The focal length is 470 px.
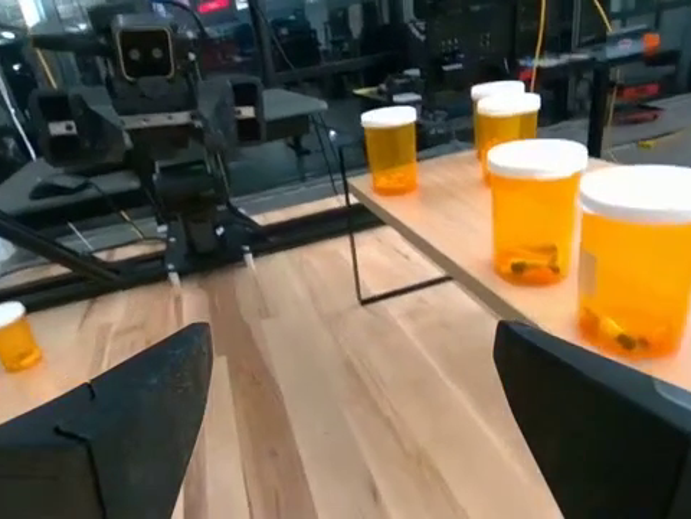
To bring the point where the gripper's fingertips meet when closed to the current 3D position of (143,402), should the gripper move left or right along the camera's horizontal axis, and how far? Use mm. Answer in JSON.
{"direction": "left", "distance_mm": 35}

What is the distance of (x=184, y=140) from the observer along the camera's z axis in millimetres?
398

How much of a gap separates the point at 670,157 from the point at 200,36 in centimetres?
361.3

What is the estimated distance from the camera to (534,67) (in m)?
2.365

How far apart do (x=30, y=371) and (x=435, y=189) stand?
466mm

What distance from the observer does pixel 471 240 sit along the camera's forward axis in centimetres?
30.6

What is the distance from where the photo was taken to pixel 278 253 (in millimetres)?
673

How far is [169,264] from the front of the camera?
636mm

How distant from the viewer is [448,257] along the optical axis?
11.42 inches

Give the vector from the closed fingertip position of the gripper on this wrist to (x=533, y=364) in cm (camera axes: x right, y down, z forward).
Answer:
(3.3, 0.2, -1.8)

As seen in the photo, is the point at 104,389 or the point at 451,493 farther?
the point at 451,493

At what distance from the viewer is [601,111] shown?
291.6cm

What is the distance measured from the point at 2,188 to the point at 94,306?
2.247ft

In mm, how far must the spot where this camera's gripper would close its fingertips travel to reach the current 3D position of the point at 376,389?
306

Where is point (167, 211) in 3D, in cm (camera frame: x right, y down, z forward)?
(-24.7, -6.7, 63.1)

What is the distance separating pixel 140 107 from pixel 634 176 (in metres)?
0.349

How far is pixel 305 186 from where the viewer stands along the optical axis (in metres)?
3.479

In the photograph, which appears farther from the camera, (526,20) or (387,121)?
(526,20)

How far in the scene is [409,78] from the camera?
8.671ft

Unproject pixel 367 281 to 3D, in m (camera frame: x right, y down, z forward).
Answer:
(0.026, 0.027, 0.571)

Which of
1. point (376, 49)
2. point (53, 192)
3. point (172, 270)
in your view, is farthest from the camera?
point (376, 49)

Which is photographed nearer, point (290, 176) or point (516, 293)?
point (516, 293)

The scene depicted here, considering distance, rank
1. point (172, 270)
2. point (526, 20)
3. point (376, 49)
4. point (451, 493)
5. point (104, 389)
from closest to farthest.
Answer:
point (104, 389), point (451, 493), point (172, 270), point (526, 20), point (376, 49)

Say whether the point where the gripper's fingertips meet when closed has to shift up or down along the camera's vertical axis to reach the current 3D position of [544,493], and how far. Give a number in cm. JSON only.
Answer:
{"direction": "down", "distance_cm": 12.8}

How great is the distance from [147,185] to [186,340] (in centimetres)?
94.5

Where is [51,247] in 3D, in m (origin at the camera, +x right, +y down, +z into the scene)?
(-0.391, -0.016, 0.591)

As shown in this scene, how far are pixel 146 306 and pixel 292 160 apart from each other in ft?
9.839
